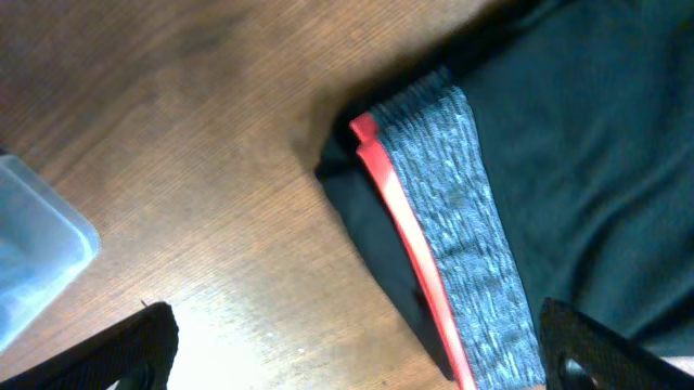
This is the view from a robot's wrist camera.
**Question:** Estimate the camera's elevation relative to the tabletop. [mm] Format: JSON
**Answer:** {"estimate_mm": 174}

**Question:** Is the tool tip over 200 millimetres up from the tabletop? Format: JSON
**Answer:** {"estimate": false}

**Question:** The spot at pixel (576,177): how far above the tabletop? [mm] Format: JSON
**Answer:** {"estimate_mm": 23}

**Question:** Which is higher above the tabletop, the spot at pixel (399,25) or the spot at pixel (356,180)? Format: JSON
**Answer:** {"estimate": "spot at pixel (356,180)"}

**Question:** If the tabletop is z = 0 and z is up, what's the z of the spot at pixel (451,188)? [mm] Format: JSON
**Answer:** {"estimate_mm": 30}

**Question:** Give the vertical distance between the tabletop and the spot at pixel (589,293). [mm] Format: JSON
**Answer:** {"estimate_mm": 29}

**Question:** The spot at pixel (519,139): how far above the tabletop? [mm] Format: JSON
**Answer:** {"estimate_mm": 25}

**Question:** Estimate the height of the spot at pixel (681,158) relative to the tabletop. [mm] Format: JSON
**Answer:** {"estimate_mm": 27}

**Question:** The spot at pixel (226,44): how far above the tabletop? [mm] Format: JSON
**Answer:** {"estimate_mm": 0}

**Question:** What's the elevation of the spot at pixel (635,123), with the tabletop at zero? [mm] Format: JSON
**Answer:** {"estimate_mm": 24}

